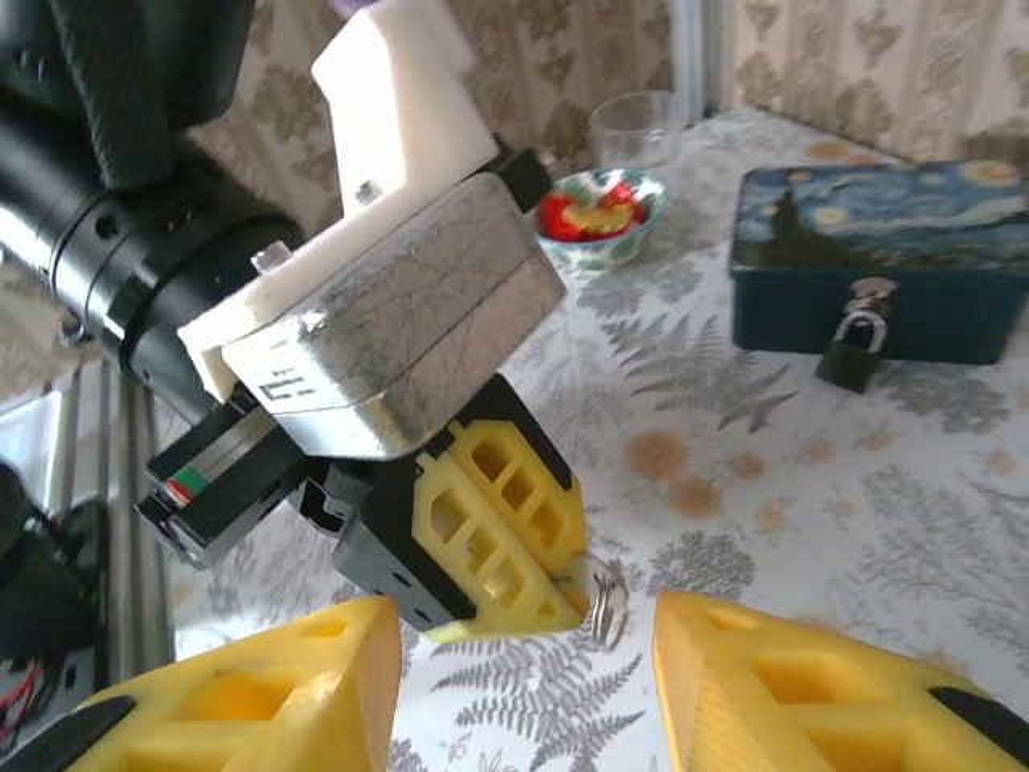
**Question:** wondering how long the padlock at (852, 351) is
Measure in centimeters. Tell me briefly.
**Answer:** Approximately 5.0 centimetres.

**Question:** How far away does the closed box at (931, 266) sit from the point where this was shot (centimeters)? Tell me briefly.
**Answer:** 36.8 centimetres or so.

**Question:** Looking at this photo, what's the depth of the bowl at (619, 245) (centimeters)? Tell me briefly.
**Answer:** About 50.5 centimetres.

